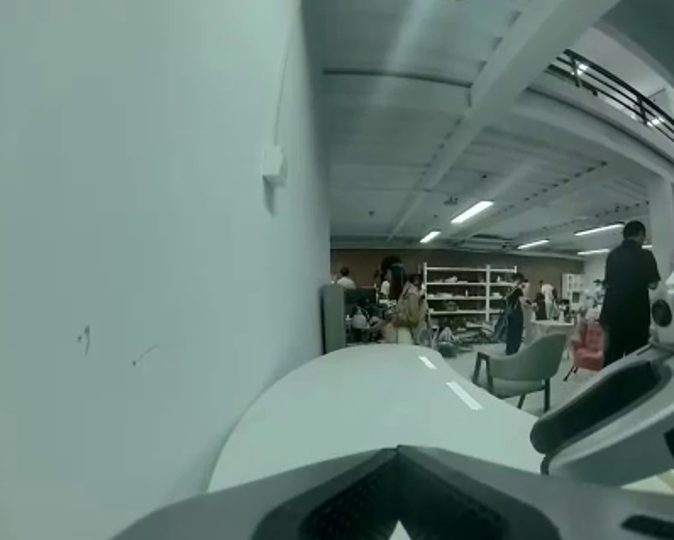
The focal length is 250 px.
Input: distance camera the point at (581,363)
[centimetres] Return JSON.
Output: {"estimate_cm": 224.2}
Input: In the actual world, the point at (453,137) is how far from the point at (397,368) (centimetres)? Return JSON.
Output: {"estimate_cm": 245.3}
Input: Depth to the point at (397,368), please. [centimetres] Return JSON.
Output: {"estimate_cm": 73.5}
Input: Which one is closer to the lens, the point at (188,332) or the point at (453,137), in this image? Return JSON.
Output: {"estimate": "point at (188,332)"}
